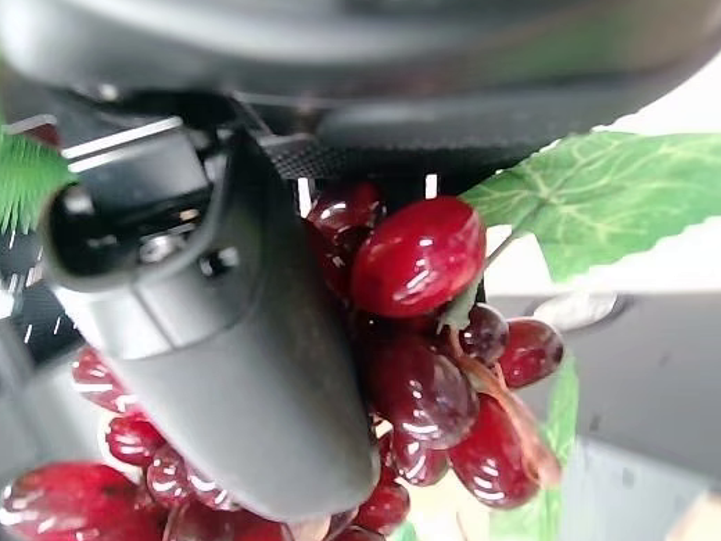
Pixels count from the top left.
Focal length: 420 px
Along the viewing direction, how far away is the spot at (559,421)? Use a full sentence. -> The depth at the spot at (559,421) is 0.174 metres.
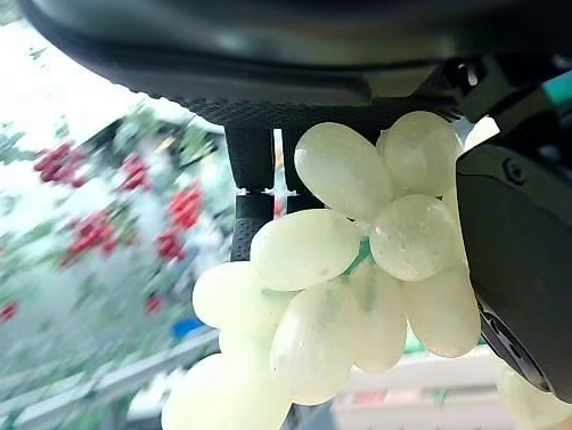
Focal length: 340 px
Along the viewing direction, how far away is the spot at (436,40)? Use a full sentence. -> The depth at the spot at (436,40) is 0.049 metres.
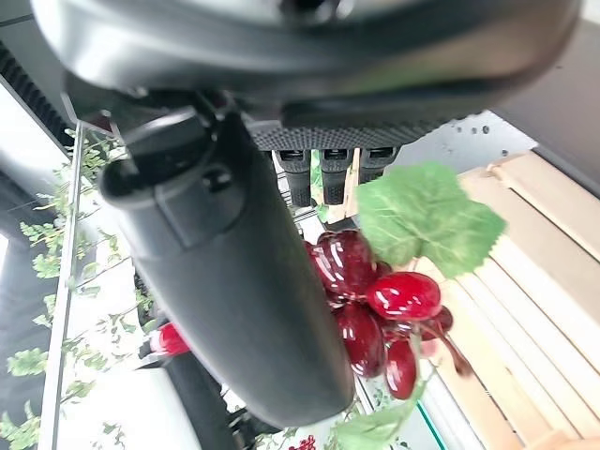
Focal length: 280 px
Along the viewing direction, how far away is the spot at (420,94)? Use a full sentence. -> The depth at the spot at (420,94) is 0.054 metres.
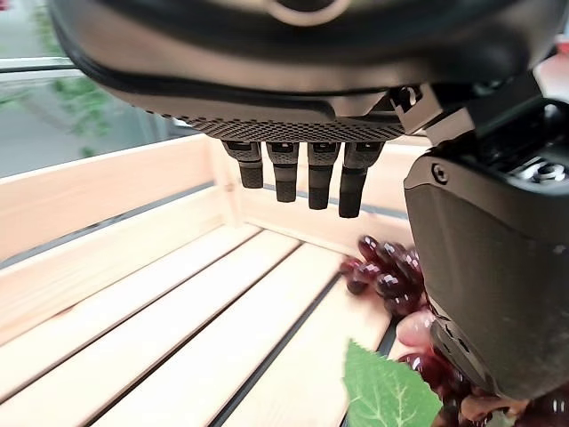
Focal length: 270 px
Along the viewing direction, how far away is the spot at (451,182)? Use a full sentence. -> The depth at the spot at (451,182) is 0.064 metres.
